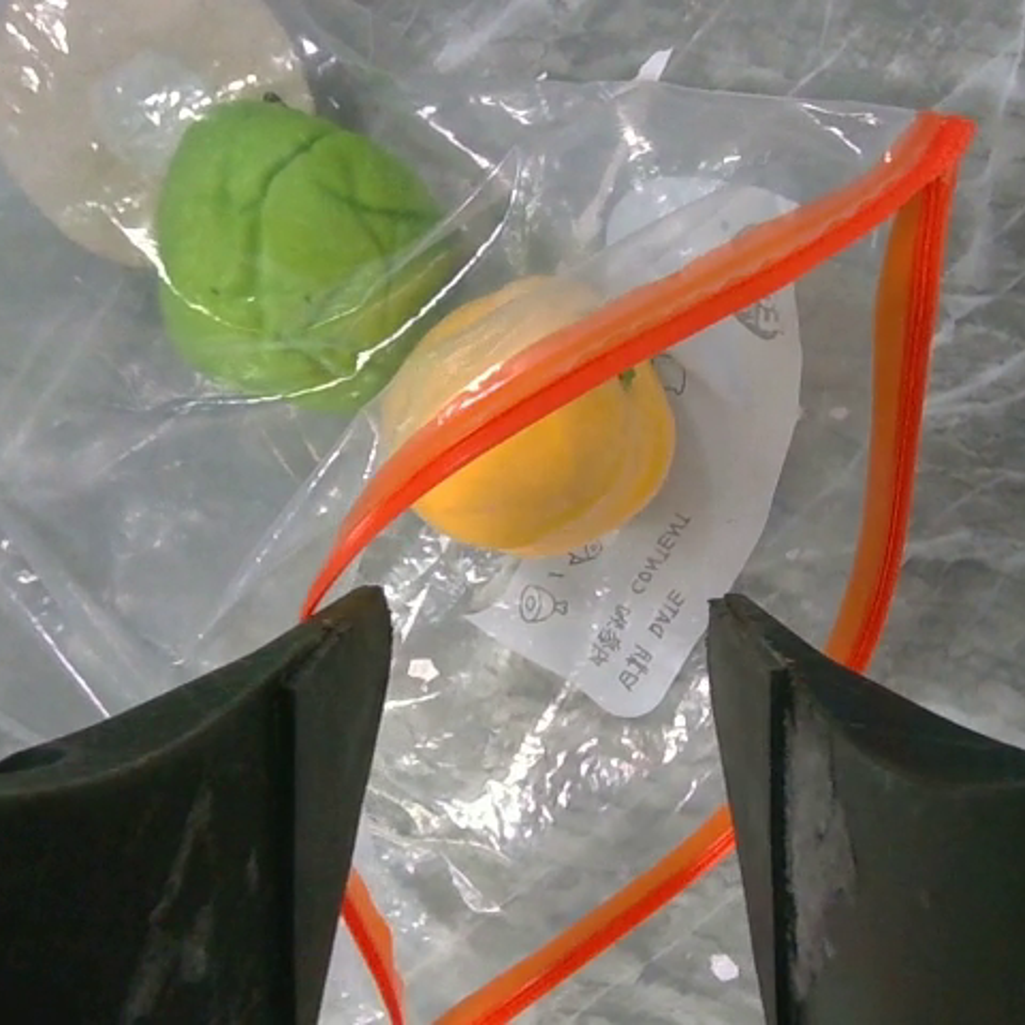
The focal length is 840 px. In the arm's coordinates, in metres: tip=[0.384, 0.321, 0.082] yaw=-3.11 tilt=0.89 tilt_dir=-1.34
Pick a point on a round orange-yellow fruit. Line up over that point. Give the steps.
Round orange-yellow fruit: at (571, 479)
Where the gripper would land: (635, 566)
Gap right in the image: about -0.003 m
Gap up in the image: about 0.022 m
Image right, in the arm's axes = (cos(yaw), sin(yaw)) = (cos(-3.11), sin(-3.11)) = (-1.000, -0.032)
Image up, in the arm's axes = (-sin(yaw), cos(yaw)) = (0.032, -1.000)
Move = gap right * image right + gap up * image up = -0.003 * (-1.000, -0.032) + 0.022 * (0.032, -1.000) = (0.004, -0.022) m
Goal = tip + move = (0.384, 0.321) + (0.004, -0.022) = (0.388, 0.299) m
Distance to move = sqrt(0.004^2 + (-0.022)^2) = 0.022 m
Lined up already (within 0.02 m)? 0.022 >= 0.02, so no
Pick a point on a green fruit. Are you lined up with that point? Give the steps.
Green fruit: at (291, 225)
Where the gripper would land: (635, 566)
Gap right in the image: about -0.068 m
Gap up in the image: about 0.078 m
Image right, in the arm's axes = (cos(yaw), sin(yaw)) = (cos(-3.11), sin(-3.11)) = (-1.000, -0.032)
Image up, in the arm's axes = (-sin(yaw), cos(yaw)) = (0.032, -1.000)
Move = gap right * image right + gap up * image up = -0.068 * (-1.000, -0.032) + 0.078 * (0.032, -1.000) = (0.070, -0.076) m
Goal = tip + move = (0.384, 0.321) + (0.070, -0.076) = (0.454, 0.245) m
Distance to move = sqrt(0.070^2 + (-0.076)^2) = 0.103 m
Lined up (within 0.02 m)? 0.103 >= 0.02, so no
